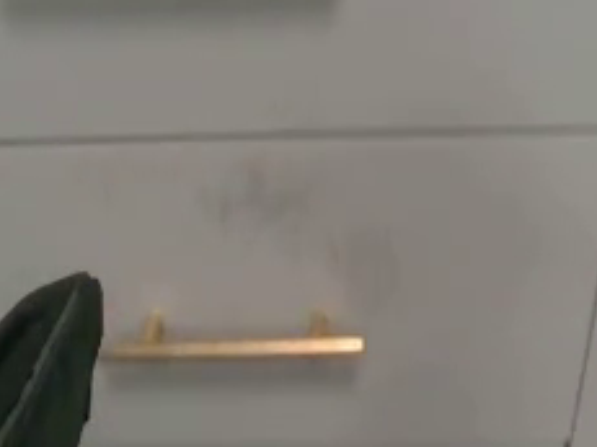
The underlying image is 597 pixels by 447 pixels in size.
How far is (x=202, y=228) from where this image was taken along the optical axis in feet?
1.478

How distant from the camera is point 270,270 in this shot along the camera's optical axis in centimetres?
46.4

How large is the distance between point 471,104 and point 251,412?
25.2 cm

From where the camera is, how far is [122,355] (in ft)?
1.632

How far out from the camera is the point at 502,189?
16.74 inches

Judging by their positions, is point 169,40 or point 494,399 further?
point 494,399

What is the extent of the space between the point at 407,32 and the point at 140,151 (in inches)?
5.59

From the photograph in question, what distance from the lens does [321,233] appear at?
447 mm

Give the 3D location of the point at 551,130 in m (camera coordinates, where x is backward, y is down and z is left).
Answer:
(-0.405, -0.045, -0.123)

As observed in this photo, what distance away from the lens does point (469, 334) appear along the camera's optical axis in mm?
485

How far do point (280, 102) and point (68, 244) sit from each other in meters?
0.145

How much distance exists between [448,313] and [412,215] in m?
0.073

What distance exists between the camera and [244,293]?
47.4 cm

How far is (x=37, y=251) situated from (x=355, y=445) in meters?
0.239

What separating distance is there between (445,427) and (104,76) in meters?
0.305

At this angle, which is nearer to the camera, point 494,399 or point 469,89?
point 469,89

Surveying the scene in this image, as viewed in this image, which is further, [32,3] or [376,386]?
[376,386]

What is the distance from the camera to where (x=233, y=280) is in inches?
18.50

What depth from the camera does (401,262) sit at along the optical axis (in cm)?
45.6

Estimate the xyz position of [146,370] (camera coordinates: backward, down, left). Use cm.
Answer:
(-52.0, 9.1, 9.4)

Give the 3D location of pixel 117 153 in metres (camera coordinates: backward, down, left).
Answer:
(-0.426, -0.033, 0.088)
